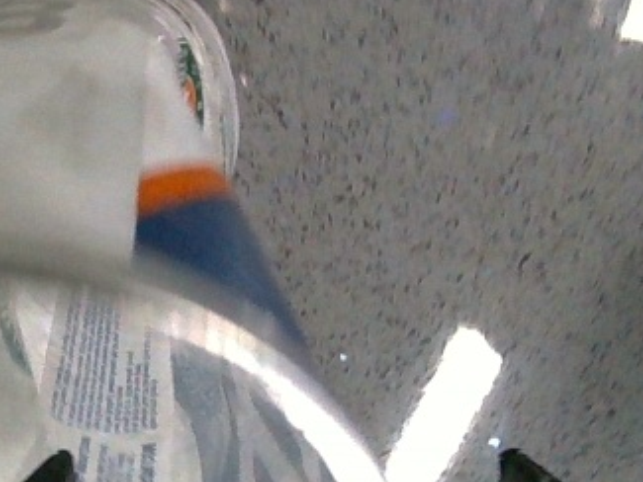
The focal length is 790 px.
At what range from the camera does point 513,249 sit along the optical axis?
279 millimetres

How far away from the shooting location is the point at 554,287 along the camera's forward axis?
11.23 inches

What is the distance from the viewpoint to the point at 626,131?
0.881ft

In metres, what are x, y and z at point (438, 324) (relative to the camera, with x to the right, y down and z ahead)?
(0.040, 0.030, 0.286)

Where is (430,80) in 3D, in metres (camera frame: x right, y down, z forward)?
(0.032, -0.049, 0.255)

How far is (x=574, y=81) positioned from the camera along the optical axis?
0.26 metres

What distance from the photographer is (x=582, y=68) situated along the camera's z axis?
0.852 ft

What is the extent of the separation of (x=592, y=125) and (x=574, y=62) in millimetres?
21

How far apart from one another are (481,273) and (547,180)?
0.04 meters

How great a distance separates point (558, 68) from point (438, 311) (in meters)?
0.09

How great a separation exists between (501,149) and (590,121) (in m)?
0.03

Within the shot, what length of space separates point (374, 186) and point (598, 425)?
13.0 cm

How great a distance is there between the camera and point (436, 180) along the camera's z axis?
10.51 inches

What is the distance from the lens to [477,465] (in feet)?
1.01

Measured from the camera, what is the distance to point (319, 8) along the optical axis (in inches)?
9.60

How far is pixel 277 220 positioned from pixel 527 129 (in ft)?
0.27

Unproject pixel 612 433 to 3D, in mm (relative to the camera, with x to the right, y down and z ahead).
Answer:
(109, 73, 310)

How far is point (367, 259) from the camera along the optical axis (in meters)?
0.27
